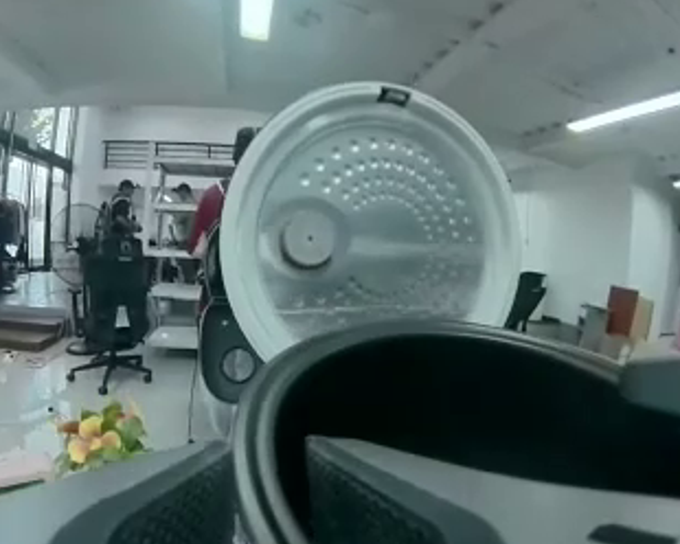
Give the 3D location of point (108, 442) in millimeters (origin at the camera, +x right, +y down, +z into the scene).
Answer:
(-245, 189, 277)

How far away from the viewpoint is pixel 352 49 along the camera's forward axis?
2.65 metres

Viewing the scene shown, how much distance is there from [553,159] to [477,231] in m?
5.47

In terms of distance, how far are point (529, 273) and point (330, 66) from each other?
2.75 meters

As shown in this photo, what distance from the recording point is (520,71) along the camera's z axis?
2.72m

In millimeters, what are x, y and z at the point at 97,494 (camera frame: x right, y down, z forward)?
(-52, 51, 52)

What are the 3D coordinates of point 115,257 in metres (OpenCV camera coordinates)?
(-1.495, -0.109, 1.886)

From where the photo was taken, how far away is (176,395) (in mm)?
2046

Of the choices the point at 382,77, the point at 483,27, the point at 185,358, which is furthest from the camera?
the point at 382,77

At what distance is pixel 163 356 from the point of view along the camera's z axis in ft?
8.76

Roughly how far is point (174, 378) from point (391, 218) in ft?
8.48

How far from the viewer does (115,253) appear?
1.89 meters

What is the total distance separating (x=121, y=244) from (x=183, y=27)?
1817 mm

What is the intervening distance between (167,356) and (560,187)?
5.71 meters

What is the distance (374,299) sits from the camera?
0.28 m

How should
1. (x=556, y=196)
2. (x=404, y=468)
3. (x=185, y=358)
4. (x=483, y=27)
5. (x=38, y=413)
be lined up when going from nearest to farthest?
(x=404, y=468)
(x=38, y=413)
(x=483, y=27)
(x=185, y=358)
(x=556, y=196)

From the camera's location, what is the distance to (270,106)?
10.877ft

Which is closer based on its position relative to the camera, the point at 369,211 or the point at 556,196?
the point at 369,211

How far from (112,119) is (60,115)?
3.025ft

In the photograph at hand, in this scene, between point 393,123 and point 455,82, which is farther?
point 455,82

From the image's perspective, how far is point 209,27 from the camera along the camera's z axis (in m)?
2.14

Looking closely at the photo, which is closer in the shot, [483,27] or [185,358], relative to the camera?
[483,27]

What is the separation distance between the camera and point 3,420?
47.44 inches
